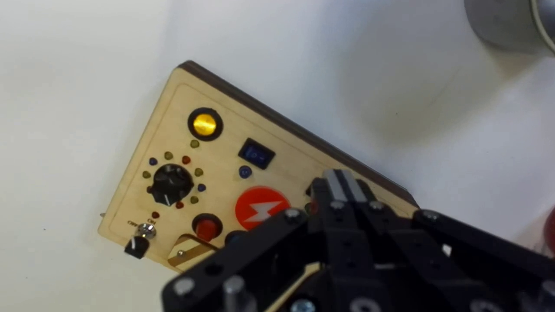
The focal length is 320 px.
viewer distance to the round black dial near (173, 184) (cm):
20.7
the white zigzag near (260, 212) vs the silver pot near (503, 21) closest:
silver pot
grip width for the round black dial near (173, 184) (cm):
2.8
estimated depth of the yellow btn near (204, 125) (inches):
7.9
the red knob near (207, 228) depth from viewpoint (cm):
22.4
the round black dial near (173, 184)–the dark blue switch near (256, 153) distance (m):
0.058
